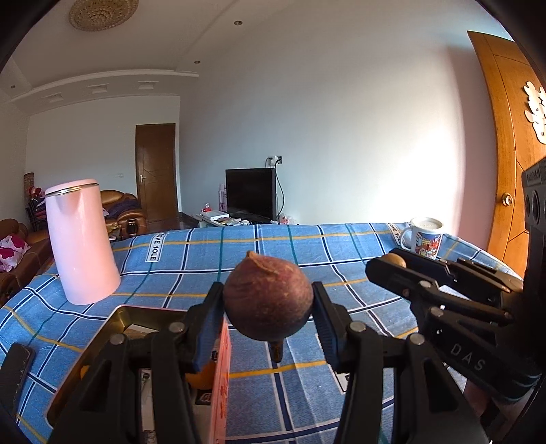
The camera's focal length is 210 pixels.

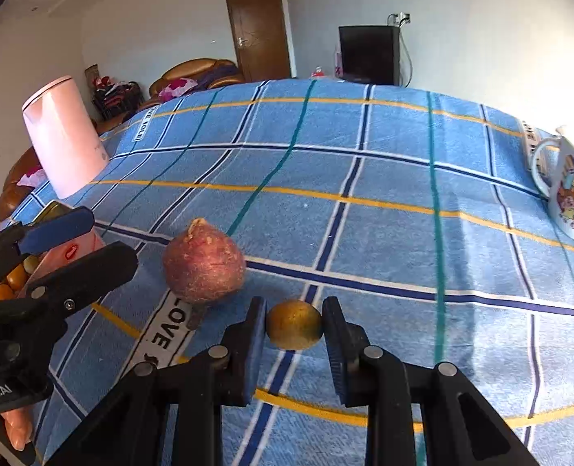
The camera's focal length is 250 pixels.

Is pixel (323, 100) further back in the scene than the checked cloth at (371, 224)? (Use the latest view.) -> Yes
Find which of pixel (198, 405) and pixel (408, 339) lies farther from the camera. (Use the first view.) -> Pixel (198, 405)
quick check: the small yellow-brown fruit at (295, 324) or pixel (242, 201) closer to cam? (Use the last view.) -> The small yellow-brown fruit at (295, 324)
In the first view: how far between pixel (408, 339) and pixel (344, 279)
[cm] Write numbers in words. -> Thirty-two centimetres
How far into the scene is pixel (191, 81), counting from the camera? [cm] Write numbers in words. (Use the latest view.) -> Two hundred seventy-seven centimetres
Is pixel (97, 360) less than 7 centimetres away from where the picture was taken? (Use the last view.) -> No
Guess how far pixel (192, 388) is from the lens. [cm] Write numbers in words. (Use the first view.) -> Sixteen centimetres
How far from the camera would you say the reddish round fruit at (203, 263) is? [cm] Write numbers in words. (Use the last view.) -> Twelve centimetres
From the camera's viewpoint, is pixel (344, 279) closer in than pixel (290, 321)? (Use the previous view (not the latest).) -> No
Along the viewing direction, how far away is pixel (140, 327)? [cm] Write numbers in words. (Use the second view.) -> Fourteen centimetres
